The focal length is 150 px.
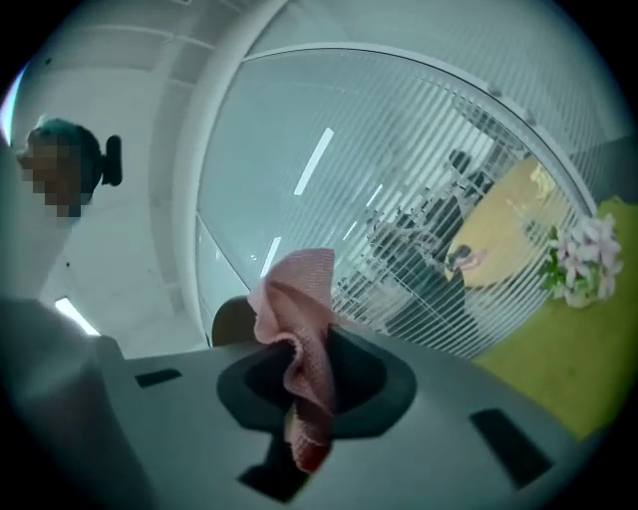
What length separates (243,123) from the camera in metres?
0.503

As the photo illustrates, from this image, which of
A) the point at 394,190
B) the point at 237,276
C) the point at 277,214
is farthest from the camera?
the point at 237,276

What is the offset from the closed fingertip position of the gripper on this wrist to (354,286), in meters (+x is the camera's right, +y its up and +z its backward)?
(0.110, -0.045, -0.321)

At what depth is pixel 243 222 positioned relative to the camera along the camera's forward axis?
0.630m

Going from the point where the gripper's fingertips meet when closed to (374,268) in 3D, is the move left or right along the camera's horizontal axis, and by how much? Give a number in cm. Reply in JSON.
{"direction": "right", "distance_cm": 15.3}

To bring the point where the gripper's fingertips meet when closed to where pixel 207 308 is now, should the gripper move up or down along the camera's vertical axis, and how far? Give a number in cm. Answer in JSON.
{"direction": "down", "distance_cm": 54.2}

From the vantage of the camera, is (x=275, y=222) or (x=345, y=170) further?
(x=275, y=222)

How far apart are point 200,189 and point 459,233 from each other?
1.308m

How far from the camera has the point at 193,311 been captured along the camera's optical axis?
1.954 meters

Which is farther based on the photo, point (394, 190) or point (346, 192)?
point (346, 192)

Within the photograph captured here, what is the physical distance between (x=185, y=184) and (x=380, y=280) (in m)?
1.576

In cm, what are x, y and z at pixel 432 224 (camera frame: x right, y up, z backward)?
(25.2, 6.3, -28.7)

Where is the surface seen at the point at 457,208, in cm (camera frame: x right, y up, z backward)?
(29.5, 9.5, -24.8)

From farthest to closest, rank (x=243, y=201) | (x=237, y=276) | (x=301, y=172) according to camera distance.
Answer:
(x=237, y=276) > (x=243, y=201) > (x=301, y=172)

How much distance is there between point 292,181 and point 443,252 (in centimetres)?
46.1

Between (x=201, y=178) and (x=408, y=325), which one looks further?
(x=201, y=178)

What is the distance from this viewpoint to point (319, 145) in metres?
0.374

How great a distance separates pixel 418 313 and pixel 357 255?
0.233 metres

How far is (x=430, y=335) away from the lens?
1.114 feet

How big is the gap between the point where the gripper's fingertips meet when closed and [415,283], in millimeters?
339

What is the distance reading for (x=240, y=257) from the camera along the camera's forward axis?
70.3 cm

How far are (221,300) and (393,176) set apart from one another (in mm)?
1272

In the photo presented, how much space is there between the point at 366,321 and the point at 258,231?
520 mm

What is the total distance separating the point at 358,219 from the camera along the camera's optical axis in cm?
37.6

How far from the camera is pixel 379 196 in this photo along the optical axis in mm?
334

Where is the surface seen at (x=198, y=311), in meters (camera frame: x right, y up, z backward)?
(-1.672, -0.814, -1.683)

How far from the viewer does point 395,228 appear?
0.334 meters
